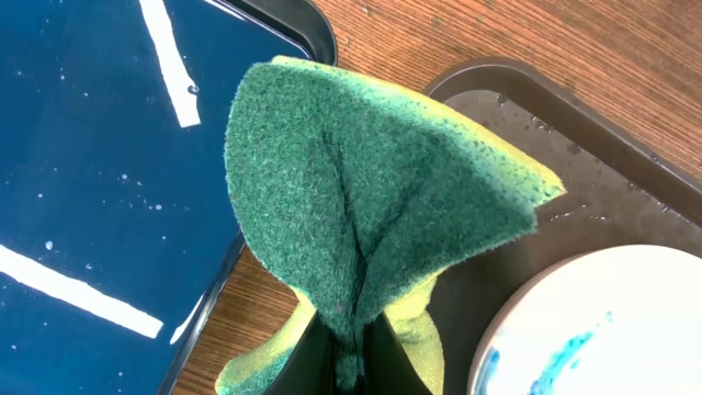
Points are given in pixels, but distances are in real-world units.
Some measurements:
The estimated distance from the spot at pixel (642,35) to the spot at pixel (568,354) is 0.19 metres.
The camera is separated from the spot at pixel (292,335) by 0.10 metres.
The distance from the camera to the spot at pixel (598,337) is 0.22 metres.
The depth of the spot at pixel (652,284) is 0.21 metres.
